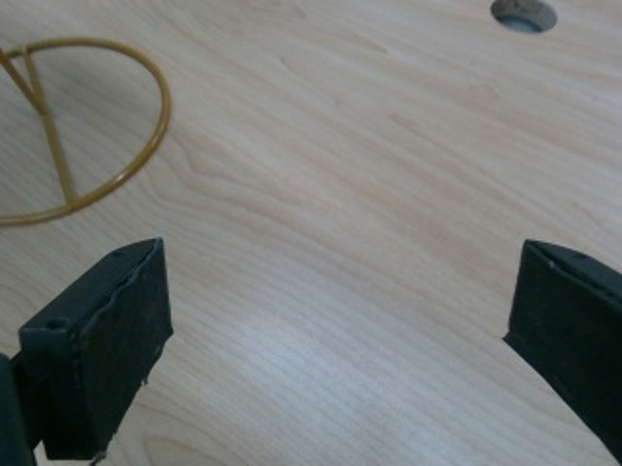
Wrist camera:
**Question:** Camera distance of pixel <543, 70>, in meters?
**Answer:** Around 0.293 m.

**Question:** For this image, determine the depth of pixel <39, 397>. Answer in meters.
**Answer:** Around 0.063 m.

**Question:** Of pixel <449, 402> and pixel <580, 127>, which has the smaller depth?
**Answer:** Pixel <449, 402>.

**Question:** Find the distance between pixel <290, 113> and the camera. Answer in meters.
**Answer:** Around 0.269 m.

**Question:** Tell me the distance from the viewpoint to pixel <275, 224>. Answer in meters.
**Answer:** Around 0.228 m.

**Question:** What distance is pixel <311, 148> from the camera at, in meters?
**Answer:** Around 0.255 m.

